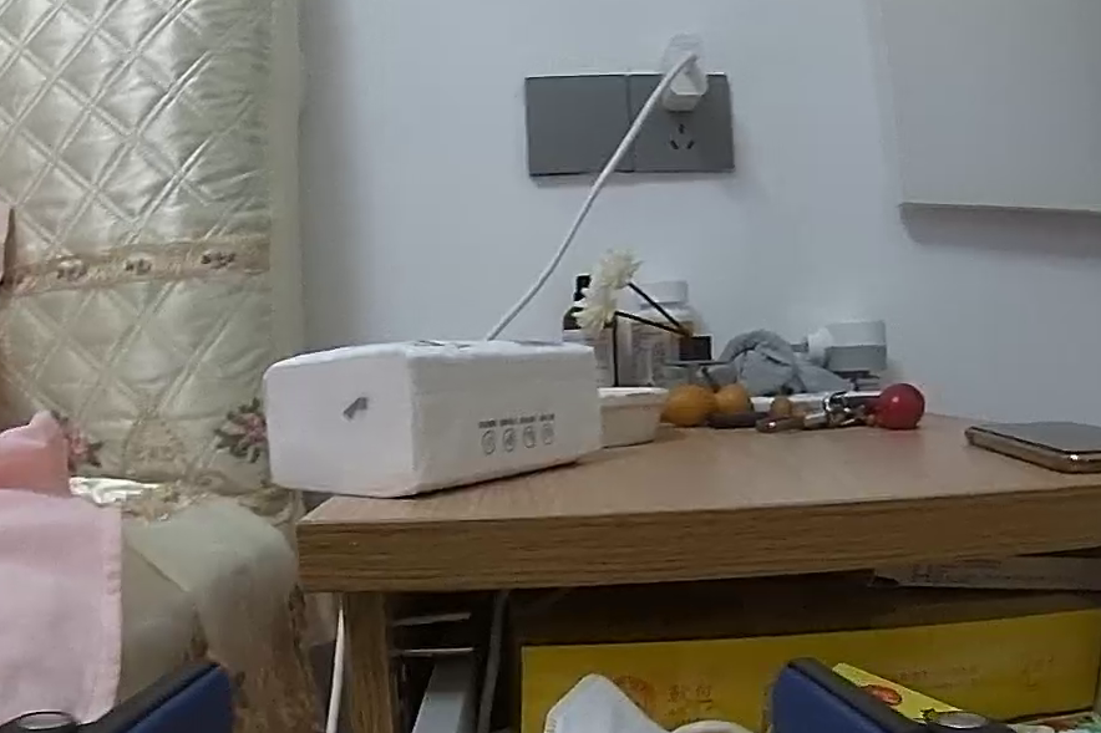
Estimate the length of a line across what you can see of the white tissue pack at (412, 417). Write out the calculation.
Physical size ≈ 15.3 cm
Edge pixels: (268, 431), (598, 400)
Apparent size = sqrt((598 - 268)^2 + (431 - 400)^2) = 331 px
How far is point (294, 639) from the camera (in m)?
0.538
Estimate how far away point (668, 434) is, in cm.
57.0
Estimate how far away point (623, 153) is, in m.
0.705
